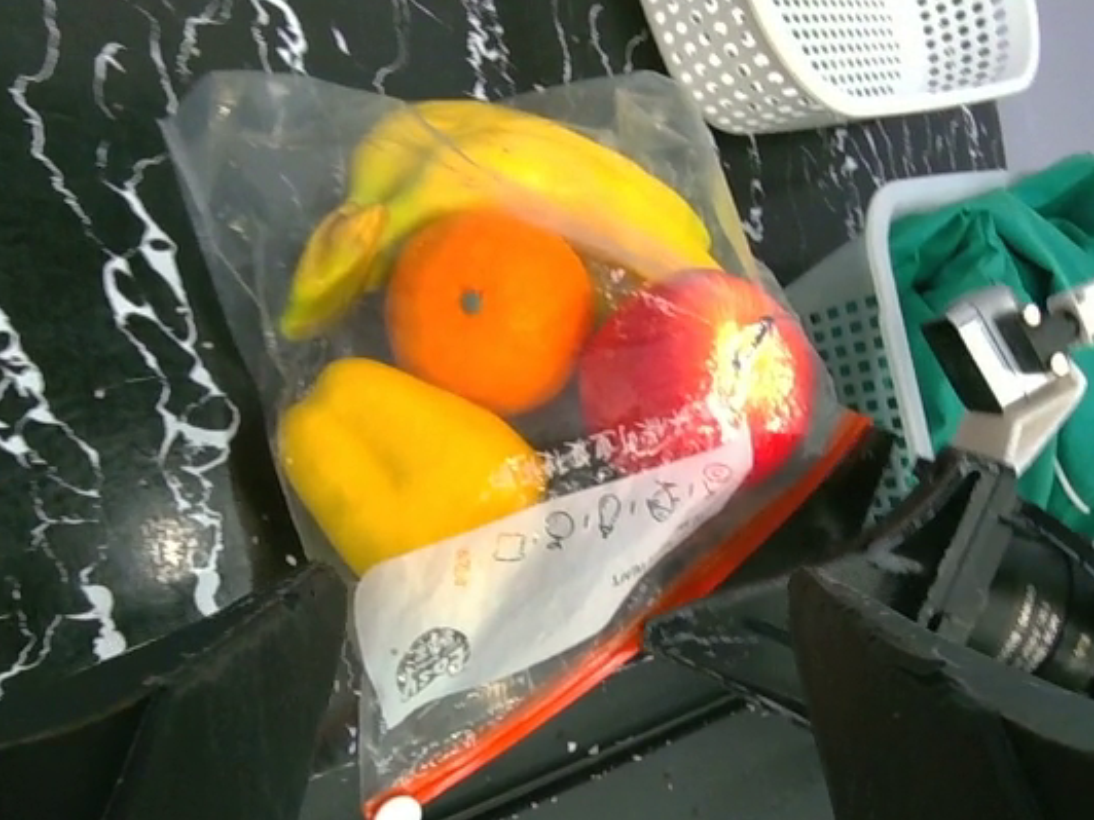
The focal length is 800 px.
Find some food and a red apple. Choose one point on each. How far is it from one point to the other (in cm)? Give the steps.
Food: pixel (488, 296), depth ≈ 26.6 cm
Red apple: pixel (698, 354), depth ≈ 25.3 cm
Difference in the image plane ≈ 7.1 cm
Depth difference = 26.6 - 25.3 = 1.3 cm
Straight-line distance = √(difference in the image plane² + depth difference²) = √(7.1² + 1.3²) = 7.2 cm
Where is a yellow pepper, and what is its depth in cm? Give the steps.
Pixel: (397, 465)
Opposite edges: (295, 488), (488, 411)
Span in the image = √((488 - 295)² + (488 - 411)²) = 208 px
True span ≈ 6.9 cm
Depth = focal length · true span / span in the image = 800 · 6.9 / 208 = 26.5 cm
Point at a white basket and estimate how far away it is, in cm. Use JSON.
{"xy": [776, 50], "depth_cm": 37.4}
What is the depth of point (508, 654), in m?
0.260
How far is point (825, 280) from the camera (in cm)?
42.6
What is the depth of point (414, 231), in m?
0.273
